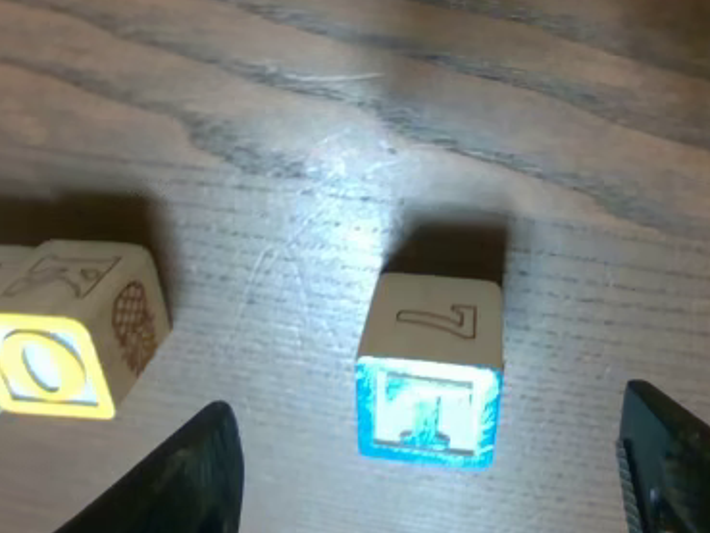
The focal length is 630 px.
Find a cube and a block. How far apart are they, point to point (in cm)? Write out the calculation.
Cube: at (66, 329), depth ≈ 13.3 cm
Block: at (430, 364), depth ≈ 12.6 cm
Gap in the image plane ≈ 7.8 cm
Depth gap = 13.3 - 12.6 = 0.7 cm
Total distance = √(gap in the image plane² + depth gap²) = √(7.8² + 0.7²) = 7.8 cm
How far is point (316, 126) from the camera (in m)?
0.136
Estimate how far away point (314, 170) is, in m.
0.142
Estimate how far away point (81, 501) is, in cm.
21.3
